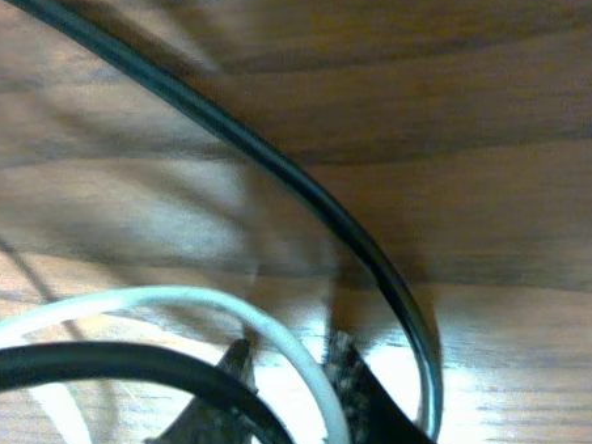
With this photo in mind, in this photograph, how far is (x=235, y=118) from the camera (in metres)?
0.08

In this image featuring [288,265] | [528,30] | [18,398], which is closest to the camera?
[528,30]

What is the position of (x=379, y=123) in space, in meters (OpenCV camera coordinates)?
(0.014, -0.017, 0.075)

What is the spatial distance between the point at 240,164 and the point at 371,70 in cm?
2.9

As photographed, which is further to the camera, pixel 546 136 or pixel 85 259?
pixel 85 259

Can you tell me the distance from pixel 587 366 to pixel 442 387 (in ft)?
0.10

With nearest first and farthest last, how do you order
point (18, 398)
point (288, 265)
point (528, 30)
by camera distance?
point (528, 30) → point (288, 265) → point (18, 398)

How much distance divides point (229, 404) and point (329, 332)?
0.110ft

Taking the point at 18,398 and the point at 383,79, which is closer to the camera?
the point at 383,79

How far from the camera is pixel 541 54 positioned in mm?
67

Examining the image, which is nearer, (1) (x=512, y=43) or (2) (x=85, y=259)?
(1) (x=512, y=43)

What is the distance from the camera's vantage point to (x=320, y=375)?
8.8cm

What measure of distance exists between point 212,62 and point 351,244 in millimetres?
43

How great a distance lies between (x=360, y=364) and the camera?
0.260 feet

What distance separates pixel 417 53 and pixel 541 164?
0.03 meters

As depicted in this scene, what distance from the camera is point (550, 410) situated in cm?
9.4

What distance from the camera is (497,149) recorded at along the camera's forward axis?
0.241 ft

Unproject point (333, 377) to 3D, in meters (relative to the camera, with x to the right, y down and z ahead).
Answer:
(0.008, 0.032, 0.087)

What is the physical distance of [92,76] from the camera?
0.08 m

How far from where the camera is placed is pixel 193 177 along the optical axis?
84 mm

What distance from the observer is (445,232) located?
8.1 cm

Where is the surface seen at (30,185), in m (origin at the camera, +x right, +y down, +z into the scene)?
(-0.058, -0.008, 0.091)

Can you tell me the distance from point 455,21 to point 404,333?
0.06 metres
